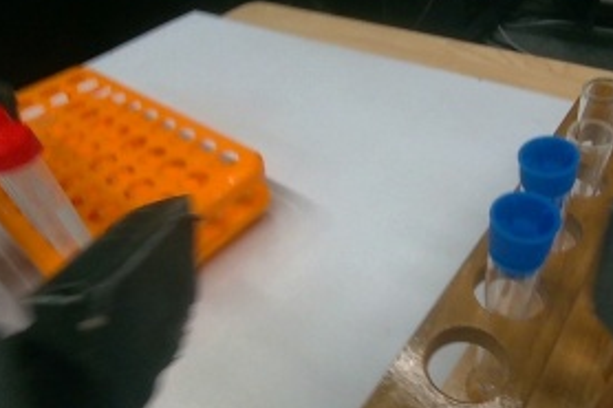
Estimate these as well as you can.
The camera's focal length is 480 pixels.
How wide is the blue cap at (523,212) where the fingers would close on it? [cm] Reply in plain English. Measured across, the blue cap at (523,212) comes to 1.5 centimeters.
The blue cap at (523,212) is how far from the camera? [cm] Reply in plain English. From the lens, the blue cap at (523,212) is about 11.8 centimeters away.
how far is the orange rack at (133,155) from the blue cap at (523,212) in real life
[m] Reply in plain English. In the real scene, the blue cap at (523,212) and the orange rack at (133,155) are separated by 0.251 meters, point to point.
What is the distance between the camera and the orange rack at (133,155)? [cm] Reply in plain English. From where the picture was taken, the orange rack at (133,155) is about 29.6 centimeters away.
